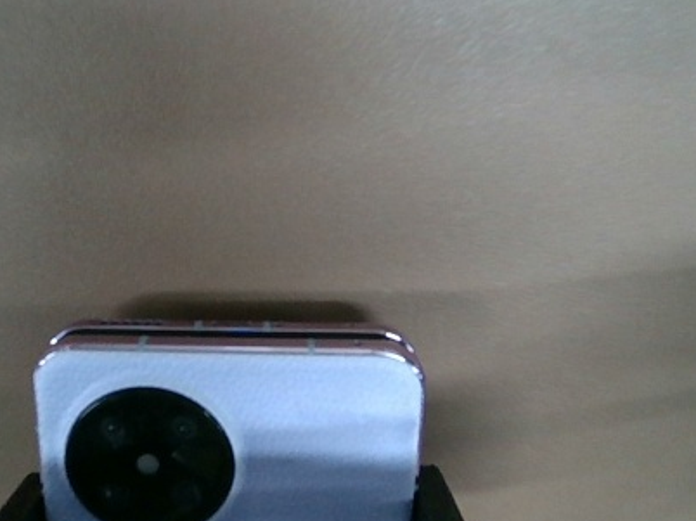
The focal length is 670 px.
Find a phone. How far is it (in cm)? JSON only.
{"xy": [232, 463], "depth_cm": 13.0}
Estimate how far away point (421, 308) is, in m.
0.148
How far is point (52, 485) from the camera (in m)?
0.133
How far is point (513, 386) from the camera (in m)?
0.156
